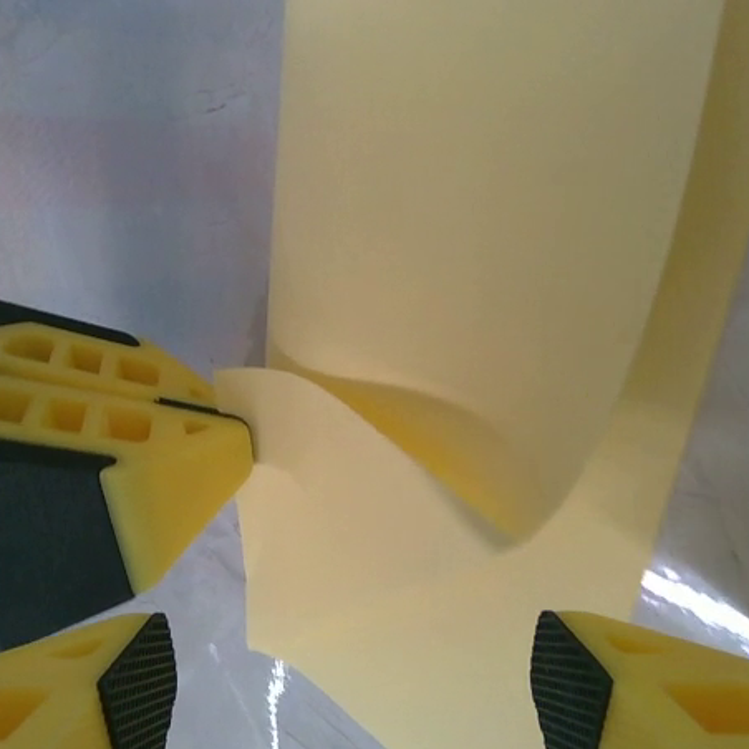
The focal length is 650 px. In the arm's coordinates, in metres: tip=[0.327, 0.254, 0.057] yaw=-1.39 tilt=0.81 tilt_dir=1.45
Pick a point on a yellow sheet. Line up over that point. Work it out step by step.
Yellow sheet: pixel (425, 653)
Going straight down, the gripper lands at: (516, 544)
Gap right in the image ≈ -0.023 m
Gap up in the image ≈ -0.035 m
Image right, in the arm's axes = (cos(yaw), sin(yaw)) = (cos(-1.39), sin(-1.39)) = (0.180, -0.984)
Image up, in the arm's axes = (-sin(yaw), cos(yaw)) = (0.984, 0.180)
Move = gap right × image right + gap up × image up = -0.023 × (0.180, -0.984) + (-0.035) × (0.984, 0.180) = (-0.039, 0.016) m
Target = tip + move = (0.327, 0.254) + (-0.039, 0.016) = (0.288, 0.270) m
Distance to move = √((-0.039)² + 0.016²) = 0.042 m
Lined up to begin with (within 0.02 m)? 0.042 ≥ 0.02, so no
